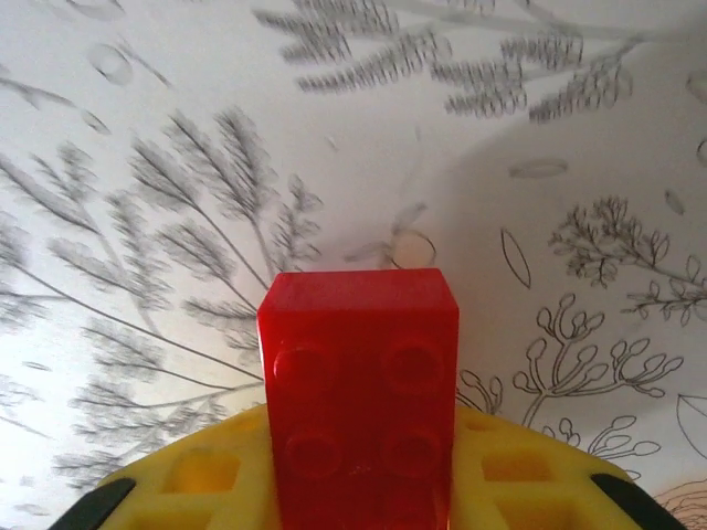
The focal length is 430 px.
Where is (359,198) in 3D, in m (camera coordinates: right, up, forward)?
(0.001, 0.013, 0.087)

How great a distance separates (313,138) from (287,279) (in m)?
0.028

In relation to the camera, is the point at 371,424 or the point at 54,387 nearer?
the point at 371,424

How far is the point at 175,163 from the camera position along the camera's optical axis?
0.283 ft

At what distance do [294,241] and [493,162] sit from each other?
0.140ft

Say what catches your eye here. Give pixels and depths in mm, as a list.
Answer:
- red brick (359, 409): 73 mm

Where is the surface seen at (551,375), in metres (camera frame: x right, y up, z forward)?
(0.044, -0.025, 0.097)

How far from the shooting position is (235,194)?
0.087 m

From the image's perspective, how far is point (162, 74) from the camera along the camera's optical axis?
0.267 ft

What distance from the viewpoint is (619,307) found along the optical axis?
0.092 meters

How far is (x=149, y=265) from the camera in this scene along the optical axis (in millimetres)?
92

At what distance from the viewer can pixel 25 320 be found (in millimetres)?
98

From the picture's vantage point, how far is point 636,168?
83 millimetres

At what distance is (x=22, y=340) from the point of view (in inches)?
3.91

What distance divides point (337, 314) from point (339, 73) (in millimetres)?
45

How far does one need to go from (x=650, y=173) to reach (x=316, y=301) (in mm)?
69
